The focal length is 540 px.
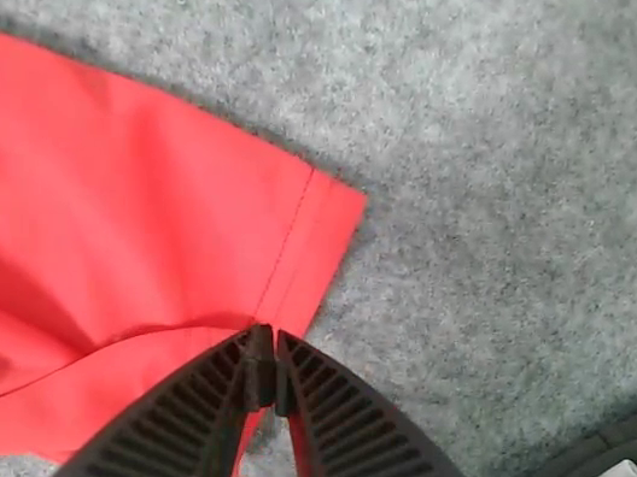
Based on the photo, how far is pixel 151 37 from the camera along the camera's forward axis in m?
0.158

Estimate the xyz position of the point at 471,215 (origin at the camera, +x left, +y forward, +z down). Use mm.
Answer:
(-51, 181, -8)

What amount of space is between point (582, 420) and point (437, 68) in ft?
0.466

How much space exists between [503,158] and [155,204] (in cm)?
11.1

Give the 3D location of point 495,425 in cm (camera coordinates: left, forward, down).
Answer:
(-6.6, 20.2, 7.0)

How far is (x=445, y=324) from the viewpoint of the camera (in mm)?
190

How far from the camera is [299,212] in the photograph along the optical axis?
16.8 centimetres

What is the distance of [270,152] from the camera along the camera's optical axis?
16.4cm

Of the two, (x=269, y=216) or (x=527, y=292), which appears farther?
(x=527, y=292)

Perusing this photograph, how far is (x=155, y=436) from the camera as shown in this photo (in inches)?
3.55

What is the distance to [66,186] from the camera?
0.499 feet

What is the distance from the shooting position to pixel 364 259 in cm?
18.2

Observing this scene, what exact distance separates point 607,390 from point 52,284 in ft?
0.645

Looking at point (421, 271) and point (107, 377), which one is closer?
point (107, 377)

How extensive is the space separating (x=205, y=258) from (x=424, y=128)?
7.9cm

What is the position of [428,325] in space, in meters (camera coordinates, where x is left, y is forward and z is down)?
(-0.038, 0.189, 0.031)

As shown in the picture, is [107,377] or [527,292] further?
[527,292]

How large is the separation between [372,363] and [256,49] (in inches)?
4.34

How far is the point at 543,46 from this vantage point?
0.171 m

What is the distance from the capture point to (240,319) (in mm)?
169

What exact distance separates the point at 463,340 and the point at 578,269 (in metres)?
0.046
